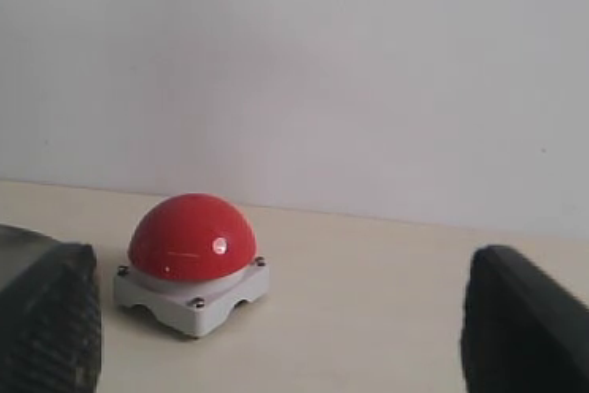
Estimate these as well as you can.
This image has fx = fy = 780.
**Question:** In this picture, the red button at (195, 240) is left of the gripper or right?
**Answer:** Left

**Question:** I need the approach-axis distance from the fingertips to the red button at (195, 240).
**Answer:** 0.36 meters

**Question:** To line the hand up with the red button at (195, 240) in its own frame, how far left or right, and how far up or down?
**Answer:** Left 0.05 meters / down 0.21 meters

